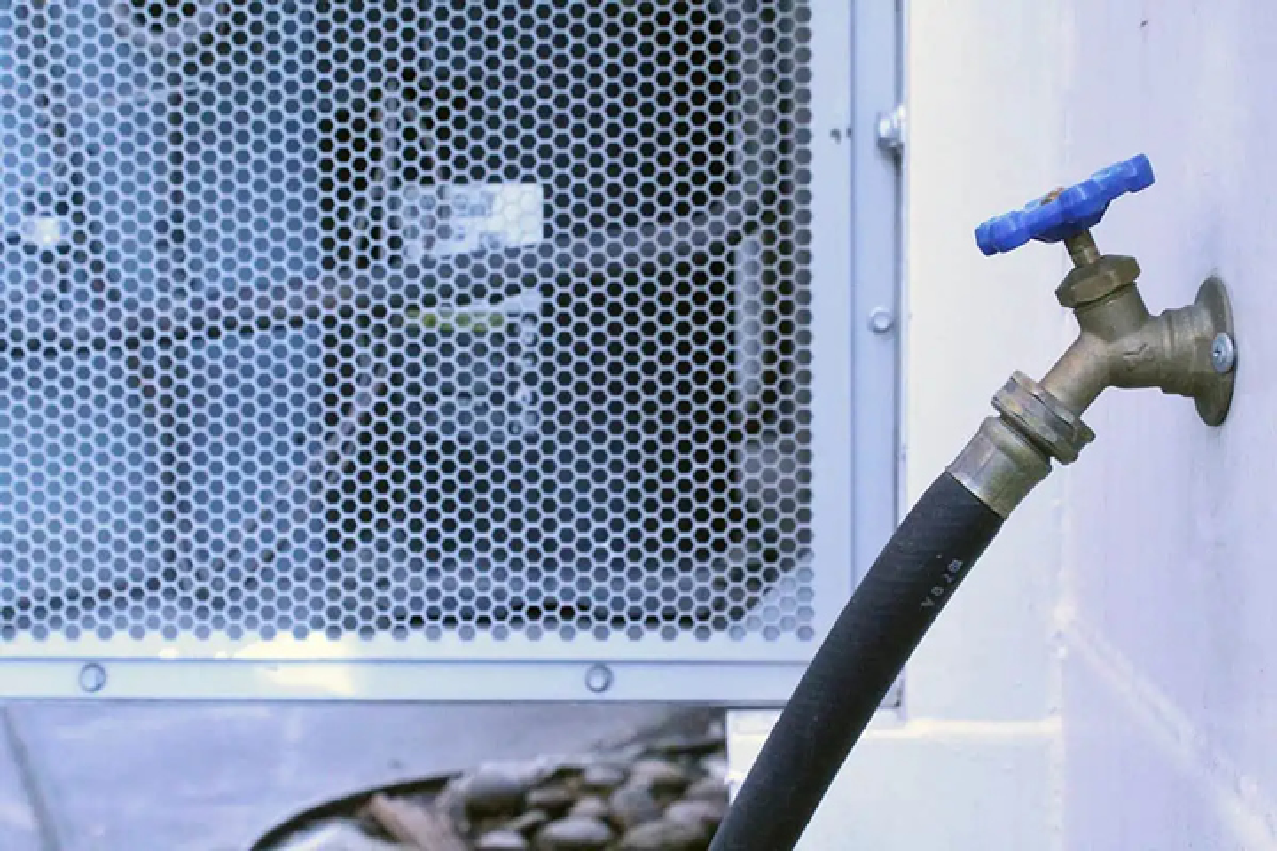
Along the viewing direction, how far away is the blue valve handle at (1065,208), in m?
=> 0.537 meters
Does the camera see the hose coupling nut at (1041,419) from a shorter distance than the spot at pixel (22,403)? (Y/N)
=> Y
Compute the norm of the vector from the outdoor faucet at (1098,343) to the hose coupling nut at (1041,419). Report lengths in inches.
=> 1.6 inches
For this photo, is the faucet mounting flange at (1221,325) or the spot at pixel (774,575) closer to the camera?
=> the faucet mounting flange at (1221,325)
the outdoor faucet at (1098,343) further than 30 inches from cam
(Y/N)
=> N
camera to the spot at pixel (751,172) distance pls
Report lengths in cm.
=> 79.1 centimeters
